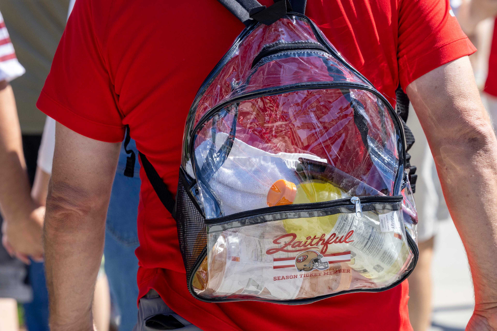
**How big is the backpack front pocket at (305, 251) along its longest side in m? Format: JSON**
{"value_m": 0.320}

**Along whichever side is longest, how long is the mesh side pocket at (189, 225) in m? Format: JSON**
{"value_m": 0.167}

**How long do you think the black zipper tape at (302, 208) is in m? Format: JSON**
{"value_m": 0.284}

